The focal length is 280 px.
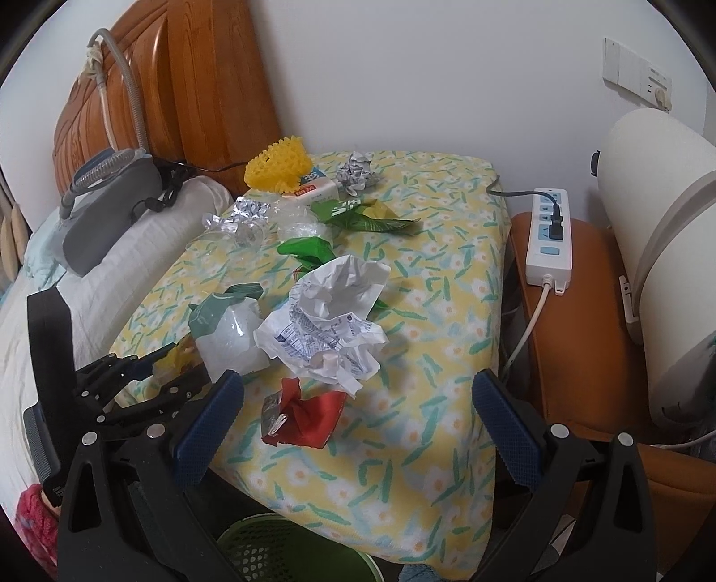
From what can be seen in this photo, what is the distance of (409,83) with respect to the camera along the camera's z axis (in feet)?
1.207

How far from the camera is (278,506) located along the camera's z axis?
14.4cm

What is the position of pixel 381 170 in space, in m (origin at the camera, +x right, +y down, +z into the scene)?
(0.039, -0.196, 0.404)

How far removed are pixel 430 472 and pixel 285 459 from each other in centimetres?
9.6

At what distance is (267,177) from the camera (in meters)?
0.282

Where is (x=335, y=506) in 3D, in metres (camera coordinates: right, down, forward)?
(-0.014, 0.133, 0.136)

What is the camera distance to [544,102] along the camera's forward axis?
29.7cm

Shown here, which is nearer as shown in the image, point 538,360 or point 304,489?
point 304,489

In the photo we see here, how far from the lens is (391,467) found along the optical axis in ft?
0.489

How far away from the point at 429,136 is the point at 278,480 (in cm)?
53.2

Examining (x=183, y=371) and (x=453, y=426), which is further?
(x=183, y=371)

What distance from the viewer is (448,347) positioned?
0.652 ft

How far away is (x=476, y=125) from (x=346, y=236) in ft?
1.076

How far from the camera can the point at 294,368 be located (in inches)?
7.29

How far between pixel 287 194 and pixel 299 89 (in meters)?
0.312

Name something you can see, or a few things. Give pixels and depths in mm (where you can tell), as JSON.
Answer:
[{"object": "green basket", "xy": [287, 551]}, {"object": "white power strip", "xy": [551, 233], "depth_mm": 273}, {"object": "crumpled white paper", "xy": [331, 323], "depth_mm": 179}, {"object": "red foil wrapper", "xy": [309, 417], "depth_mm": 160}]

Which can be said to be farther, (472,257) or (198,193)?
(198,193)

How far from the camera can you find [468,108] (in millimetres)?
367
